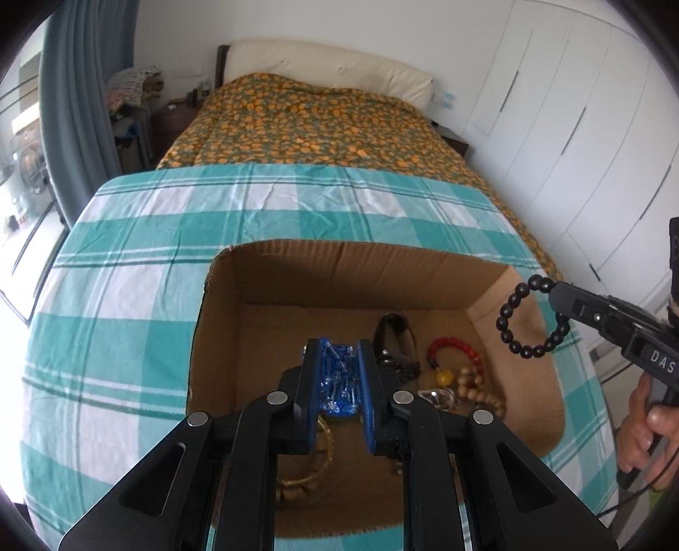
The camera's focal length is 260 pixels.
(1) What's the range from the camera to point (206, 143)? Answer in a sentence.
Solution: The depth of point (206, 143) is 1032 mm.
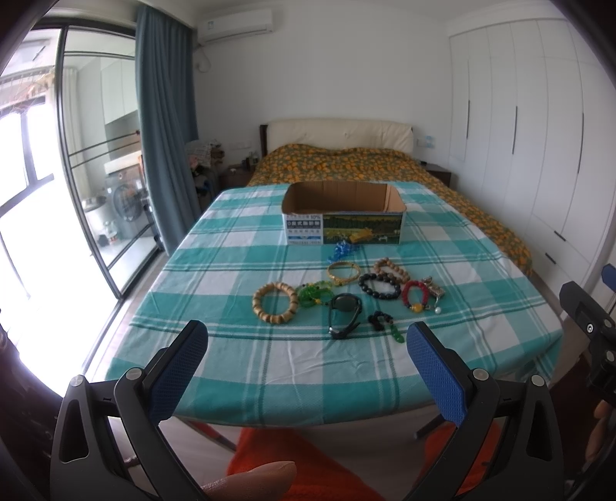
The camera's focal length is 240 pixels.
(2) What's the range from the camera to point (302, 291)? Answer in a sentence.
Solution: The depth of point (302, 291) is 411 mm.
